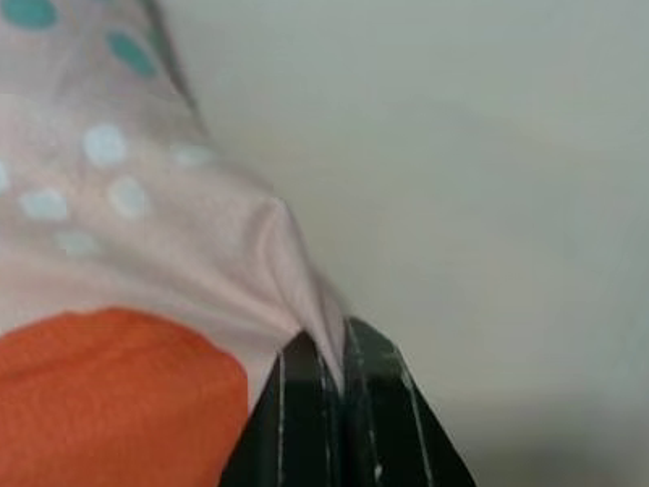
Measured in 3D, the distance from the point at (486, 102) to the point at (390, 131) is 2.4 cm.
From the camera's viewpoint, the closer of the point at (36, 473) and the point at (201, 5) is the point at (36, 473).
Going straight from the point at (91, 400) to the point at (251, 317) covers 2.8 cm.
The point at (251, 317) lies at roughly 10.8 cm from the camera.
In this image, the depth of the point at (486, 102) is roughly 16.5 cm.
